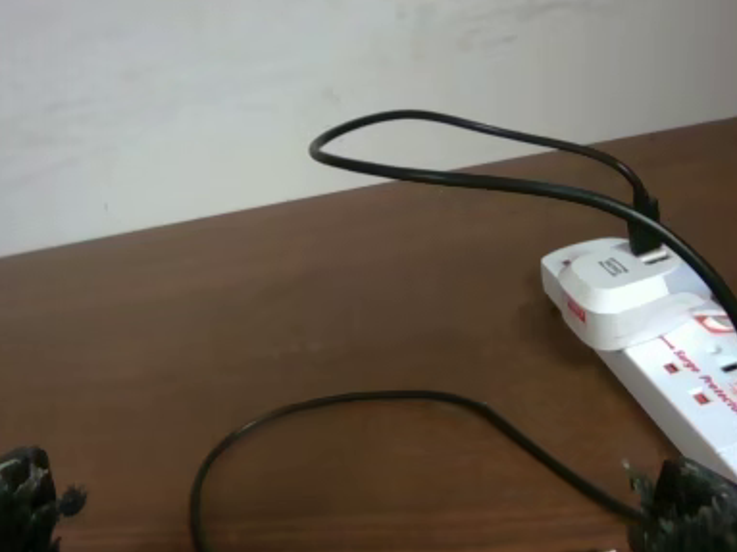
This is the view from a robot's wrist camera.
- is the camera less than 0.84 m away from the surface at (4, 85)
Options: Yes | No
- Yes
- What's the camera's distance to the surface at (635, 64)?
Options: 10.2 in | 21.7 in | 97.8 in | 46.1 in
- 21.7 in
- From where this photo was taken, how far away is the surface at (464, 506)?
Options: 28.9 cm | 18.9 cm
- 28.9 cm
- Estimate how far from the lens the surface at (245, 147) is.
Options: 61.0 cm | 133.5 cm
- 61.0 cm
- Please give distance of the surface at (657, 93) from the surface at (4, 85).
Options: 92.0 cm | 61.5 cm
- 61.5 cm
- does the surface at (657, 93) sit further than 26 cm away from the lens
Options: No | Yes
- Yes
